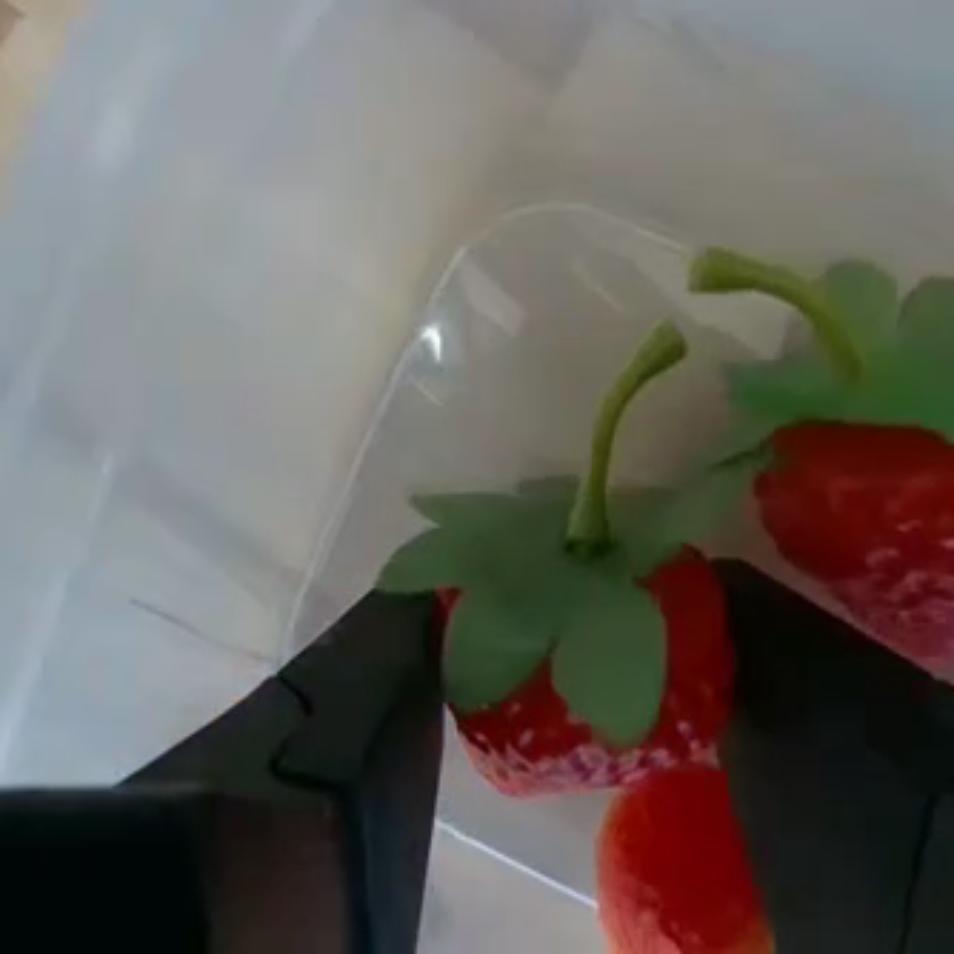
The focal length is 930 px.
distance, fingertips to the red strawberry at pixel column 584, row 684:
1 in.
